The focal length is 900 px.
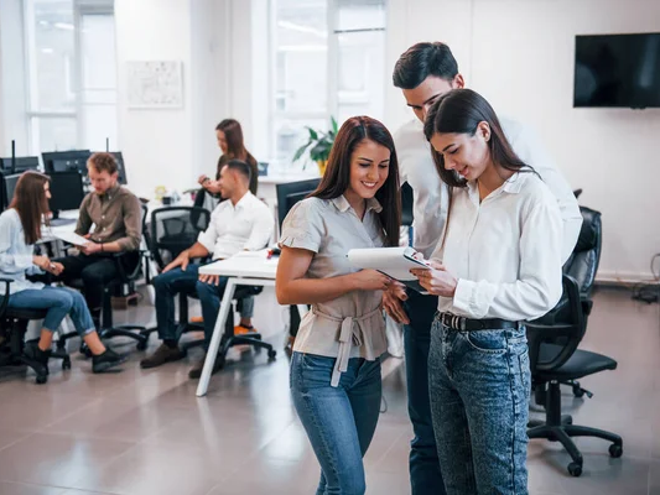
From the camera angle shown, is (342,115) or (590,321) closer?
(590,321)

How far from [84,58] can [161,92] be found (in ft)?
7.06

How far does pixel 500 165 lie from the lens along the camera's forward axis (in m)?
2.13

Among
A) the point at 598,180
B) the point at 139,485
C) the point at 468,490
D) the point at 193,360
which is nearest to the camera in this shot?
the point at 468,490

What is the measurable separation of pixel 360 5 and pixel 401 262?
303 inches

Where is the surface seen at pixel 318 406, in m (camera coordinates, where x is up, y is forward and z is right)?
(-0.42, 2.35, -0.03)

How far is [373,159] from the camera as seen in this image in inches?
95.5

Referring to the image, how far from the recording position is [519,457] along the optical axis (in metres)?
2.12

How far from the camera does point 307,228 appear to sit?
2419 mm

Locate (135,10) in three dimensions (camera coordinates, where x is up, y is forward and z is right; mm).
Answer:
(2373, 8944, -1945)

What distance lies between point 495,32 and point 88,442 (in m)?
5.68

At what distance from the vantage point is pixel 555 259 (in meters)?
2.07

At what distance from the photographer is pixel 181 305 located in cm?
605

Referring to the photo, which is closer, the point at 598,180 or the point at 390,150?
the point at 390,150

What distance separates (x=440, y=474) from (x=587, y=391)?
239 cm

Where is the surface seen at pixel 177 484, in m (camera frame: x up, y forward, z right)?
(-0.98, 3.71, -0.63)

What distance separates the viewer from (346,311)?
96.0 inches

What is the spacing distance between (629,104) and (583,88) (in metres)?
0.42

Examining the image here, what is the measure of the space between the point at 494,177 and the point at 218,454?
2385mm

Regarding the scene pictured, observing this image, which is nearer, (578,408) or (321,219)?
(321,219)

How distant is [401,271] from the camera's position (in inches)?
86.1

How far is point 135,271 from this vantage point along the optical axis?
6260 millimetres

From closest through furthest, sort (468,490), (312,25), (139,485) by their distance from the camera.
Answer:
1. (468,490)
2. (139,485)
3. (312,25)
